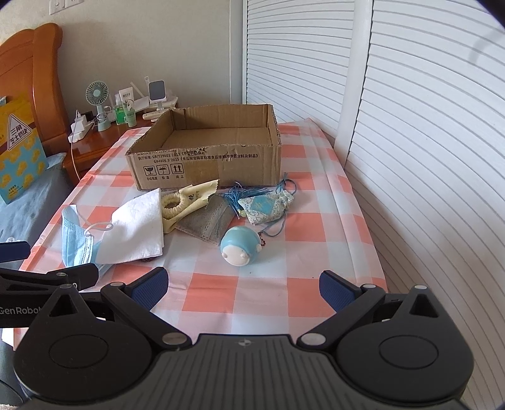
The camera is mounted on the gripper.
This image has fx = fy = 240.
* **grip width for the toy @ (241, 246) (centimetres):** 4.5
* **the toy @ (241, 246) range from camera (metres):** 0.257
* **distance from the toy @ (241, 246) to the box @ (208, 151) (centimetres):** 16.2
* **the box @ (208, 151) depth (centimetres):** 34.0
